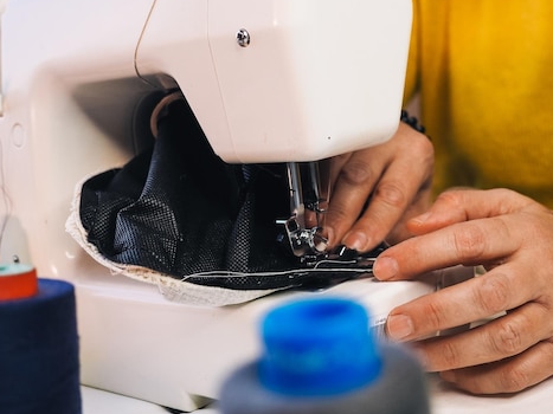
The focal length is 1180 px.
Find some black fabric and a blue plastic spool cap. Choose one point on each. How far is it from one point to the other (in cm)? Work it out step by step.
Black fabric: at (195, 213), depth: about 64.8 cm
Blue plastic spool cap: at (317, 348), depth: about 36.7 cm
Difference across the image: about 7.7 cm
Depth difference = 64.8 - 36.7 = 28.1 cm
Straight-line distance = sqrt(difference across the image^2 + depth difference^2) = sqrt(7.7^2 + 28.1^2) = 29.1 cm
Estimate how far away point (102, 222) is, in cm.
62.8
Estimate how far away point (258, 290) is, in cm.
59.4
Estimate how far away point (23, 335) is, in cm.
46.3
